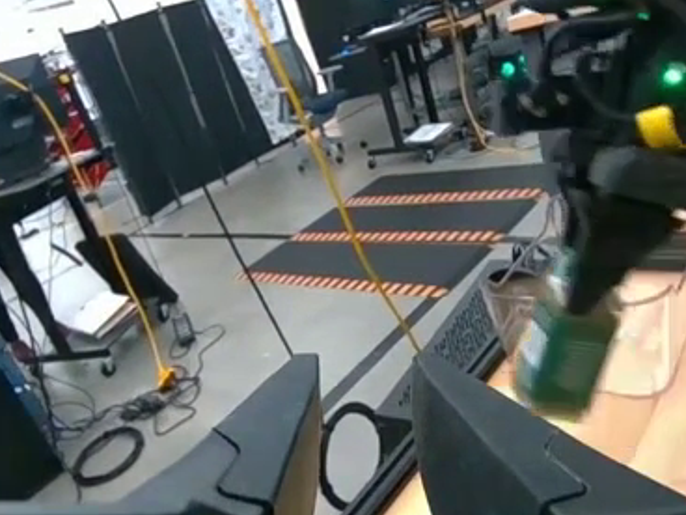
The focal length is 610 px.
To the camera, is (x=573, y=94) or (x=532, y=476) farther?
(x=573, y=94)

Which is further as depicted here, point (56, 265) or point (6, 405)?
point (56, 265)

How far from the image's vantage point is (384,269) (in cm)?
318.5

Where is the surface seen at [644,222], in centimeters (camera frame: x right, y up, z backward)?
(15.8, 1.8, -32.6)

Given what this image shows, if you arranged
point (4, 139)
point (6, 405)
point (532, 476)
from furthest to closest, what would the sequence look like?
point (4, 139)
point (6, 405)
point (532, 476)

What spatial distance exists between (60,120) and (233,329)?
1.413 metres

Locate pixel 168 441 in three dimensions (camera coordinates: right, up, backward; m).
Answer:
(-0.699, -0.736, -2.358)

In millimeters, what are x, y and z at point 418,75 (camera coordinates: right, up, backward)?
(618, 1498, -5076)

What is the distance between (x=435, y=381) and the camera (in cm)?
9.3

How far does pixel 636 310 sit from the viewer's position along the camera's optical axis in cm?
53.5

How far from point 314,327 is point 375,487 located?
2.364m

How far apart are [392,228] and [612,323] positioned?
3317 millimetres

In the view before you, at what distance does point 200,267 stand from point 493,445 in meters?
4.214

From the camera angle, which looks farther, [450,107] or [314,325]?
[450,107]

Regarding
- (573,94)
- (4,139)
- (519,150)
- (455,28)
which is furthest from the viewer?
(455,28)

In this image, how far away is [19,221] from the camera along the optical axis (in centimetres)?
289.9

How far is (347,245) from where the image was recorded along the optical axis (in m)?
3.691

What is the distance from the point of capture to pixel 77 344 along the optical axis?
328.7 cm

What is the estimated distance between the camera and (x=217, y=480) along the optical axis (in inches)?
2.36

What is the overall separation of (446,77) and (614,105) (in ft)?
17.359

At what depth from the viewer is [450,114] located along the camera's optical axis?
5.159 meters

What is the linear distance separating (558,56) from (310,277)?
311.2 centimetres

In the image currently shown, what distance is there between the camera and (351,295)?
3.046 m
